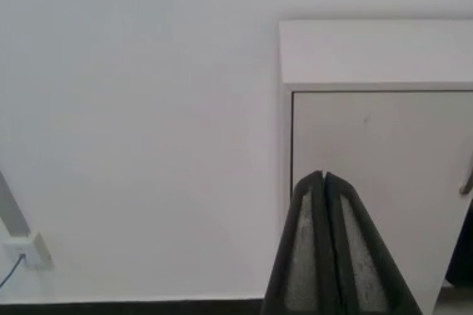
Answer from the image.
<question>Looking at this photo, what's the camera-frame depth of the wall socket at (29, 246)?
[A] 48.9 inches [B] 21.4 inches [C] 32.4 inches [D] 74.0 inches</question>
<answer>C</answer>
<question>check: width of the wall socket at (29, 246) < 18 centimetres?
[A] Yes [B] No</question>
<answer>A</answer>
